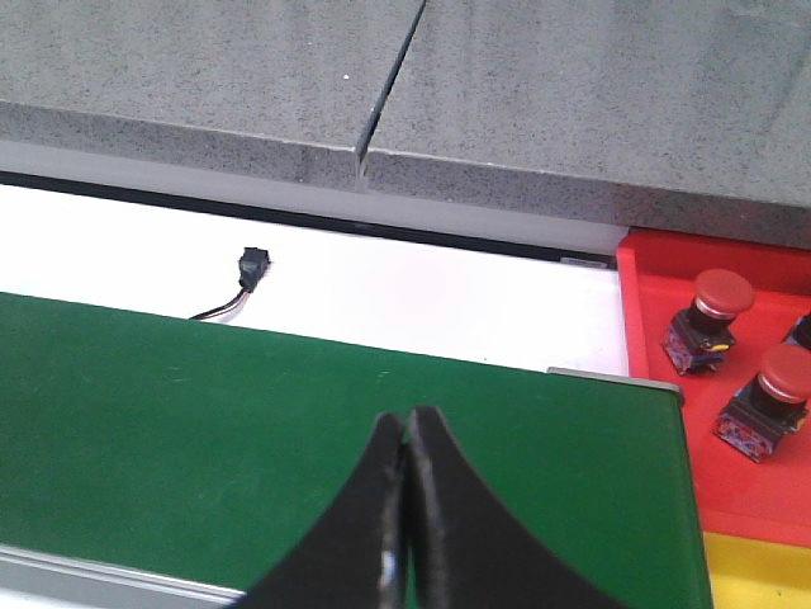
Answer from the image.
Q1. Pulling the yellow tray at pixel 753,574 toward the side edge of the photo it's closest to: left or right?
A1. Right

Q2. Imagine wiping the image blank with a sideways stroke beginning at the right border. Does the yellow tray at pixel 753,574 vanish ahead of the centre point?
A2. Yes

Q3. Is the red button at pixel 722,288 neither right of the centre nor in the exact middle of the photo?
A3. No

